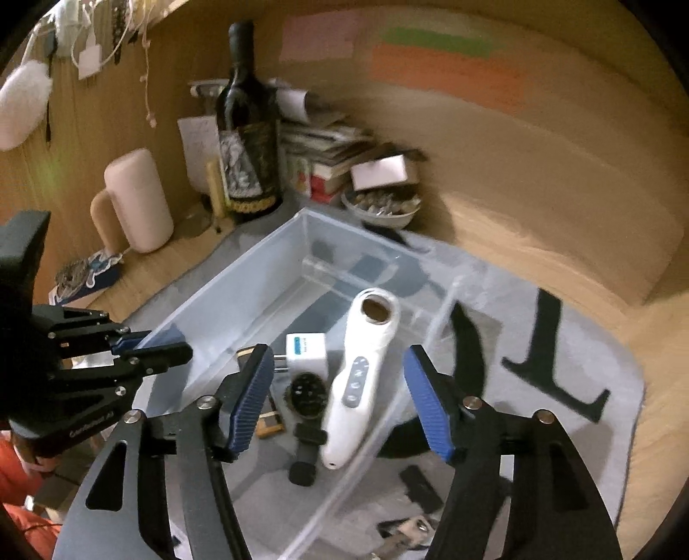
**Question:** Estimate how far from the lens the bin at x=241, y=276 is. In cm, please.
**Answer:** ~21.2 cm

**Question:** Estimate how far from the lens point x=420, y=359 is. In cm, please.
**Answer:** ~10.3 cm

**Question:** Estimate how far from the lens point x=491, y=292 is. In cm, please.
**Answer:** ~28.3 cm

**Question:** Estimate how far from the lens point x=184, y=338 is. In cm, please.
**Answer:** ~17.8 cm

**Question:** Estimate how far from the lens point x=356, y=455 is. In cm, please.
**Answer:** ~16.8 cm

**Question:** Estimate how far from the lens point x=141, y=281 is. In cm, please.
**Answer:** ~29.9 cm

